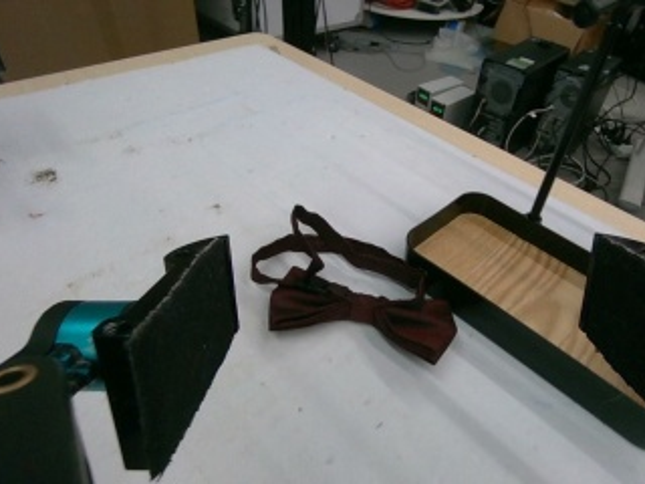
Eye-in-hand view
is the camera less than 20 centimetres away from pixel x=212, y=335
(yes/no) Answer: yes
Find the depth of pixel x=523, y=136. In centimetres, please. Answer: Its depth is about 160.0 centimetres.
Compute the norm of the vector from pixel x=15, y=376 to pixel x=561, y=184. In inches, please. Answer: They're about 19.2 inches apart.
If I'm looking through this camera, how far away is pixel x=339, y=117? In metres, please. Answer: The camera is 0.497 metres from pixel x=339, y=117.
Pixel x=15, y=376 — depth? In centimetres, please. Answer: Somewhere near 5.8 centimetres.
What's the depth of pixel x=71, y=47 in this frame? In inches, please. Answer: The depth is 66.5 inches.
